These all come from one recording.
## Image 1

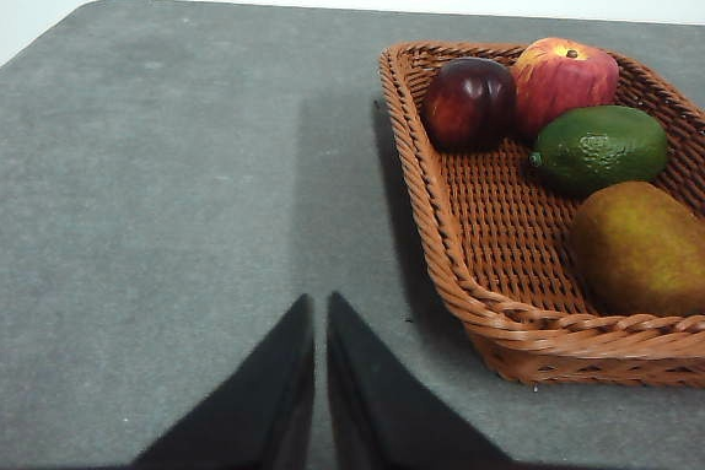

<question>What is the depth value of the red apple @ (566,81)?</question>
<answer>364 millimetres</answer>
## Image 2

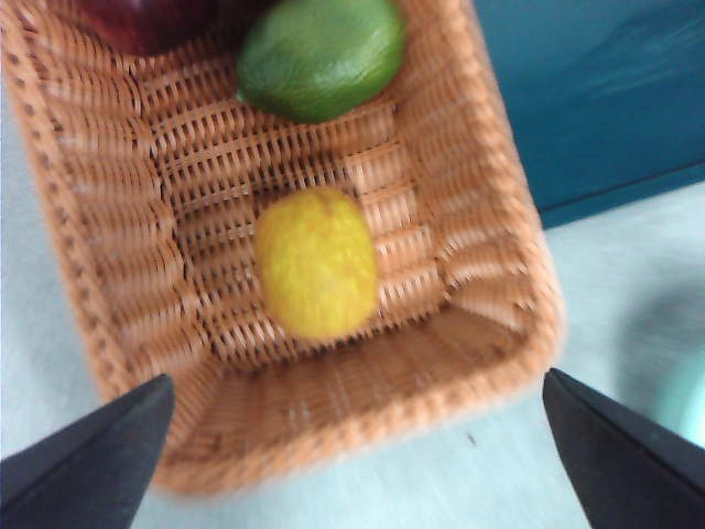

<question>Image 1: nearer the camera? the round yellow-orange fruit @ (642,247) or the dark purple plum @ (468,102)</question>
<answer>The round yellow-orange fruit</answer>
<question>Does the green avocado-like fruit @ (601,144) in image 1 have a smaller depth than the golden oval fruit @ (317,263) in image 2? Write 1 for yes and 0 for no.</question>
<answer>0</answer>
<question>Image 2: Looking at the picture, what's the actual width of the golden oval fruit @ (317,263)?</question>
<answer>54 millimetres</answer>
